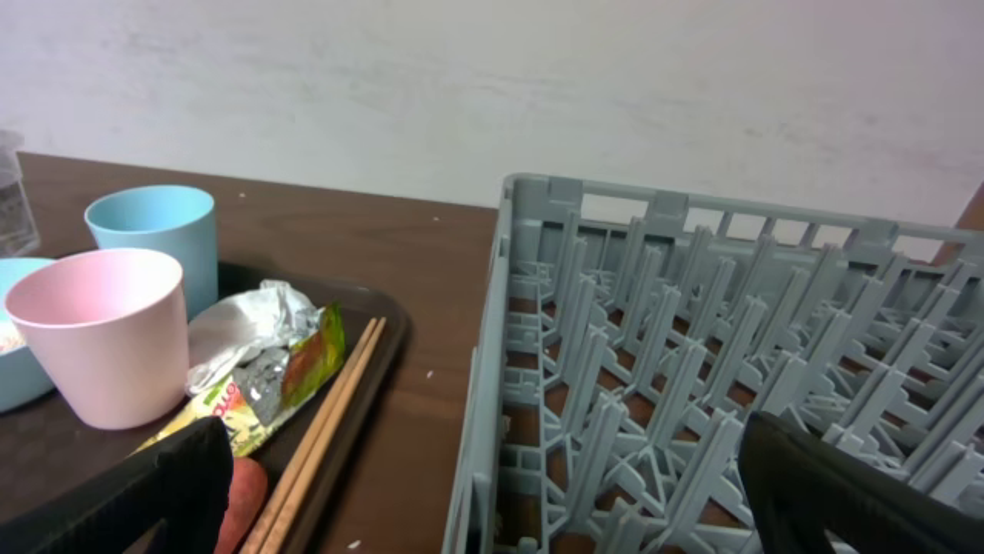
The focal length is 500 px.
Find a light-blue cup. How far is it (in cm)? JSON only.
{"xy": [156, 217], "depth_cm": 35.9}
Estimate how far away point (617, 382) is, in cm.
35.3
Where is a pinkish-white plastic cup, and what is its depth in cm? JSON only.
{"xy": [97, 307], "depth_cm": 28.8}
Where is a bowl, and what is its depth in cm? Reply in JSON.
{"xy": [25, 382], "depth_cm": 27.2}
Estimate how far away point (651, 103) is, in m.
0.545
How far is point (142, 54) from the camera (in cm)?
54.8
